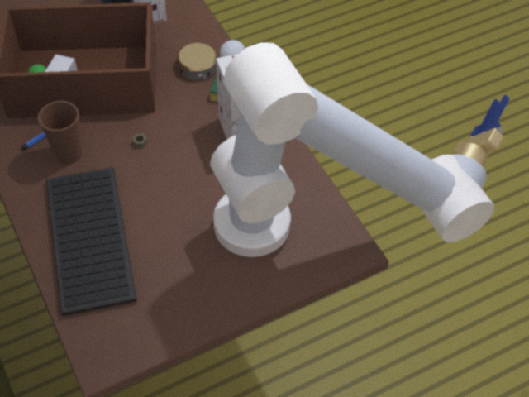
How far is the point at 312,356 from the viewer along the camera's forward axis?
2.300 m

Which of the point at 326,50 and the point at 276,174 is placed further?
the point at 326,50

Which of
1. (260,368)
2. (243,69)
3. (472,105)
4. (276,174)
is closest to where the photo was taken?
(243,69)

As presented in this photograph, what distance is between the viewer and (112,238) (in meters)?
1.562

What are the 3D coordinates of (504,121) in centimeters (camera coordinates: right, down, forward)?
(78.4, -25.0, 281.1)

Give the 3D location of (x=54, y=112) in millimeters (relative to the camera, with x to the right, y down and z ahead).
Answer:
(-401, -164, 1648)

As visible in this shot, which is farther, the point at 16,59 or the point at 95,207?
the point at 16,59

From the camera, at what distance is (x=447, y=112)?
2834 millimetres

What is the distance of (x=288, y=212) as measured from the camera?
1.583 meters

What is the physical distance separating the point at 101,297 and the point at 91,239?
12.4 centimetres

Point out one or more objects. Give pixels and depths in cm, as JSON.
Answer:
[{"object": "nut", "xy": [140, 143], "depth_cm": 170.2}, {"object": "cup", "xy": [64, 138], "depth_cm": 161.4}]

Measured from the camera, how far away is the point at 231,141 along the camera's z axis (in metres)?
1.468

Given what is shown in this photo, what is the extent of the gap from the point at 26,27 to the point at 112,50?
185mm

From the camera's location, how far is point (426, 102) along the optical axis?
2.857 metres

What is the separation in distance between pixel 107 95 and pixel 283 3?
61.30 inches

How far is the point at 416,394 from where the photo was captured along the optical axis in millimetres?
2238

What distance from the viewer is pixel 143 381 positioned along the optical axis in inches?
88.58

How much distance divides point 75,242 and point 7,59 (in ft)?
1.459
